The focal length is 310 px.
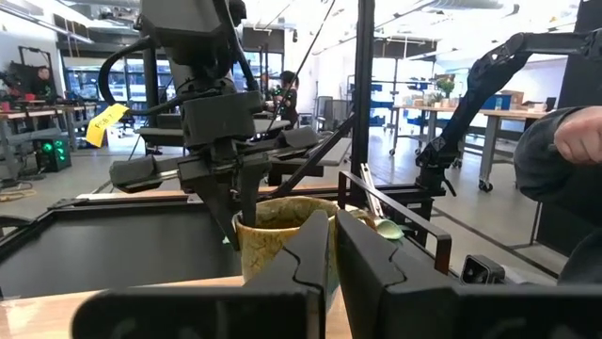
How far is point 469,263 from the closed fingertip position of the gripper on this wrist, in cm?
40.2

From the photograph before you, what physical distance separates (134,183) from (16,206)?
128.33 inches

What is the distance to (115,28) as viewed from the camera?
15.207ft

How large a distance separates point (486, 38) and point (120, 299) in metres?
5.62

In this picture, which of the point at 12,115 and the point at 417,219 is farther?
the point at 12,115

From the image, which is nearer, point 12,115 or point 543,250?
point 543,250

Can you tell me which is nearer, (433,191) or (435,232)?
(435,232)

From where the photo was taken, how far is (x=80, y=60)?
14.769 ft

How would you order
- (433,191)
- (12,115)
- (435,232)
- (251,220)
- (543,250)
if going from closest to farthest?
(435,232) → (251,220) → (433,191) → (543,250) → (12,115)

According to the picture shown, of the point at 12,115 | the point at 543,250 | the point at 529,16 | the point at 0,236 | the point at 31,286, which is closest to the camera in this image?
the point at 31,286

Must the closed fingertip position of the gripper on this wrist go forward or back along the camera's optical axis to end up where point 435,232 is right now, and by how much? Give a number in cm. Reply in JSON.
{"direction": "forward", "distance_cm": 8.6}

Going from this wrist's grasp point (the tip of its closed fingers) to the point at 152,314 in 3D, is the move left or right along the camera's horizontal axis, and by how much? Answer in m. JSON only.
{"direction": "left", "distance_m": 0.028}

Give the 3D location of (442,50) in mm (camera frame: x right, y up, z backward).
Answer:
(2162, 1899, -4701)

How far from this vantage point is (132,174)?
0.27 metres

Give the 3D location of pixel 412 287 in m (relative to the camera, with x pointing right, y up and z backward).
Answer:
(0.020, -0.021, -0.056)

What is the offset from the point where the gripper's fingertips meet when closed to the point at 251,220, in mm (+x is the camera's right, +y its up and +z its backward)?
(-57, -25, -166)

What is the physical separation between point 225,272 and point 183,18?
1.108 feet

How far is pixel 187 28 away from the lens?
22.7 centimetres

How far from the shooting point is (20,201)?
2.68 m

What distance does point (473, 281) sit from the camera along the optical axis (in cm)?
42.0

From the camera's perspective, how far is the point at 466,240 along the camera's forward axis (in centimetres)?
221.0

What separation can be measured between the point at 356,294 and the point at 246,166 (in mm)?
219

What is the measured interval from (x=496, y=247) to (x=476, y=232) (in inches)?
9.10

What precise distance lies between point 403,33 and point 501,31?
1.40m

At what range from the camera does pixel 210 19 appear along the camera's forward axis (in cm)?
23.3

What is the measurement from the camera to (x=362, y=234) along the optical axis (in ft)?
0.28

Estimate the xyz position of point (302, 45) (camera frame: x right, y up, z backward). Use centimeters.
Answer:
(-1.7, 192.2, -460.4)
